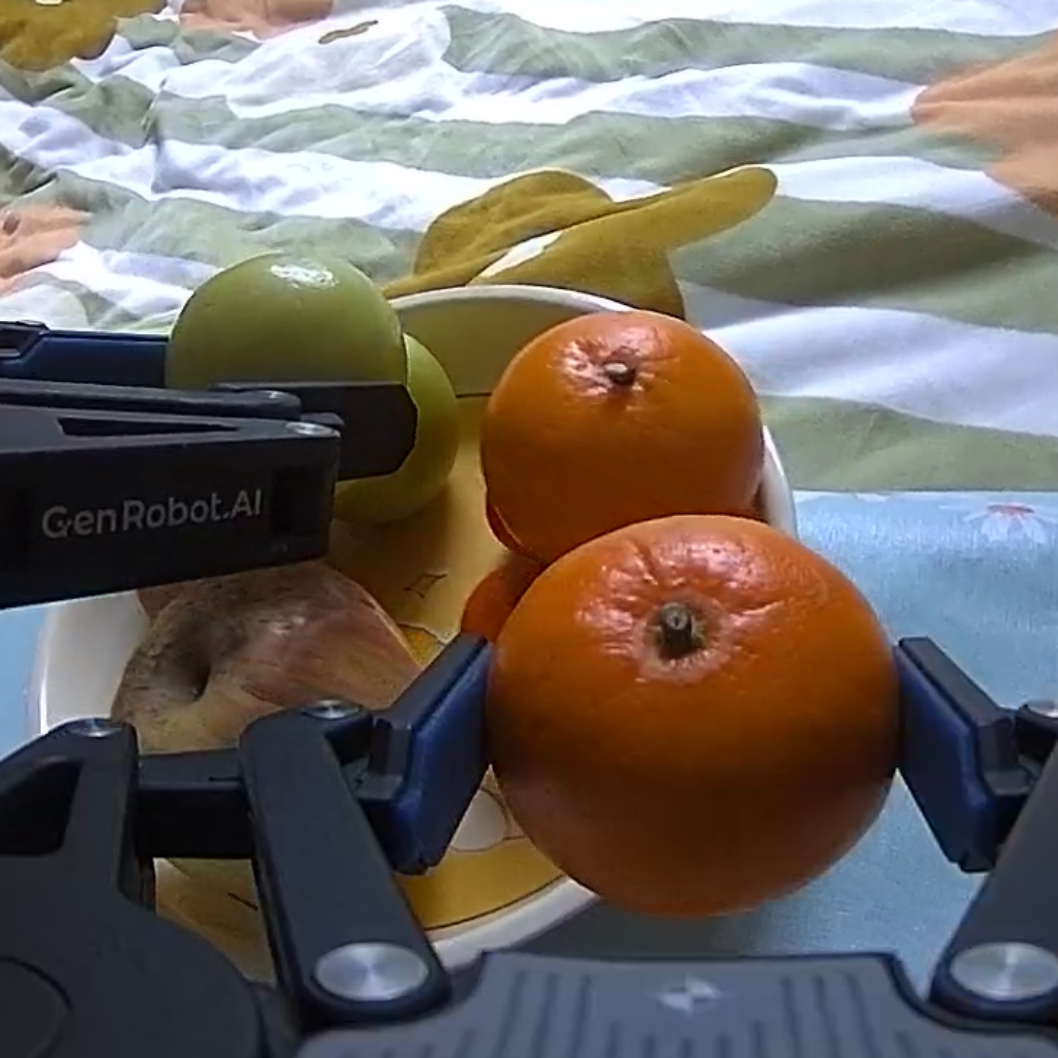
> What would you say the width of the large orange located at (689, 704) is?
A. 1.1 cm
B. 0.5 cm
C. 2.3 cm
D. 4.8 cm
D
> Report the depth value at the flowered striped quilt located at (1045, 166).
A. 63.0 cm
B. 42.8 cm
A
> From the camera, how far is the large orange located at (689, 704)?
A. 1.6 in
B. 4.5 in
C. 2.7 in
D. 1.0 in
B
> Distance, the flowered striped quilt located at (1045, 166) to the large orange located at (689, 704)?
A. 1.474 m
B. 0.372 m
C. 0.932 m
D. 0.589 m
D
